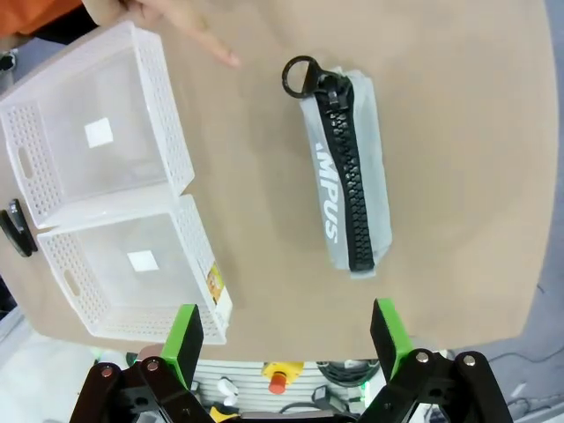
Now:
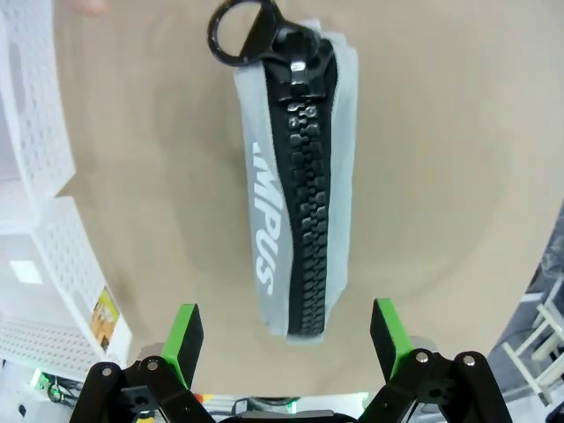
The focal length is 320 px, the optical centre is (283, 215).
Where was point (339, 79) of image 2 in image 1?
[355, 97]
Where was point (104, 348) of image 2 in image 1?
[215, 305]
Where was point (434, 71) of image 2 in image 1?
[425, 81]
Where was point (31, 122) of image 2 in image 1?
[168, 140]
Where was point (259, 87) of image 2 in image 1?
[314, 108]
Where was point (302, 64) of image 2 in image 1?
[334, 92]
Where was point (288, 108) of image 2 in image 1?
[330, 117]
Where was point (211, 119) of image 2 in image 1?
[288, 132]
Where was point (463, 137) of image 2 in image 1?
[456, 123]
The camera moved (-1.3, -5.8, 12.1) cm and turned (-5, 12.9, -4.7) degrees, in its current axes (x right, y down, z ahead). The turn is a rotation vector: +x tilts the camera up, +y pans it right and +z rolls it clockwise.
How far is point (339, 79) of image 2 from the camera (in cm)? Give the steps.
Same point in image 1: (355, 97)
Lens distortion: too large to triangulate
Depth by eye ≈ 13.7 cm
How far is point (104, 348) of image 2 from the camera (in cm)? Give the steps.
Same point in image 1: (215, 305)
Lens distortion: too large to triangulate
Depth by eye ≈ 26.0 cm
